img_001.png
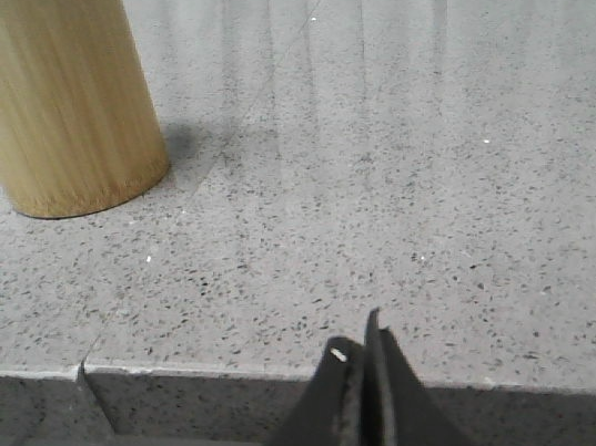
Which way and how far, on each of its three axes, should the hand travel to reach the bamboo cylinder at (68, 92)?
Move 12.4 cm to the left, 4.3 cm up and 13.9 cm forward.
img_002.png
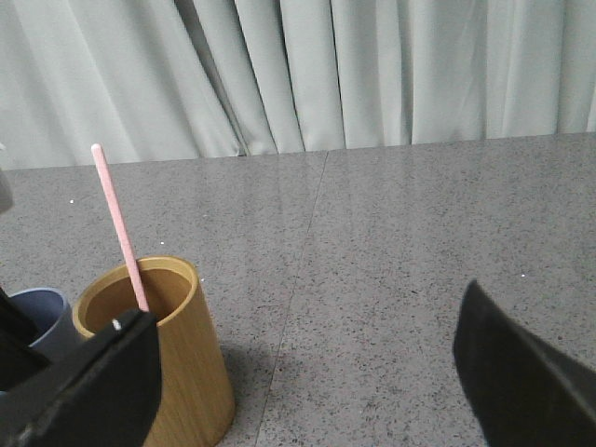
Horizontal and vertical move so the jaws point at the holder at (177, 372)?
That's 7.9 cm to the left and 12.7 cm down.
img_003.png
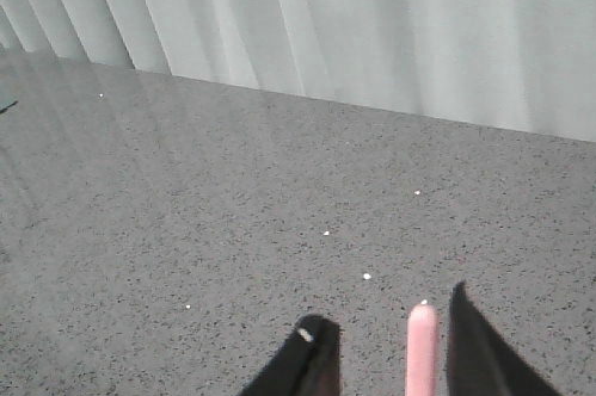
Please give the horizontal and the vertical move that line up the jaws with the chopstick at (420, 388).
The move is 0.7 cm to the right and 2.0 cm down.
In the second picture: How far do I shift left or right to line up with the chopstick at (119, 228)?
Close to 11.7 cm to the left.
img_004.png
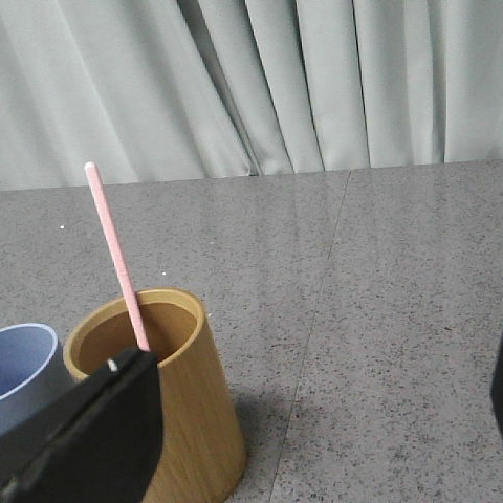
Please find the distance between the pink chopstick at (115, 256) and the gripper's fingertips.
21.1 cm, roughly.
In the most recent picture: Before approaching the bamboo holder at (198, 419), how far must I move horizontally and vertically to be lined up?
Approximately 7.1 cm to the left and 13.3 cm down.
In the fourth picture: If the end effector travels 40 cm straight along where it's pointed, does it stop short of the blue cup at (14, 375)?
Nope
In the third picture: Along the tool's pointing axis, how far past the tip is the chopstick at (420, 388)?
Looks like 1.5 cm.
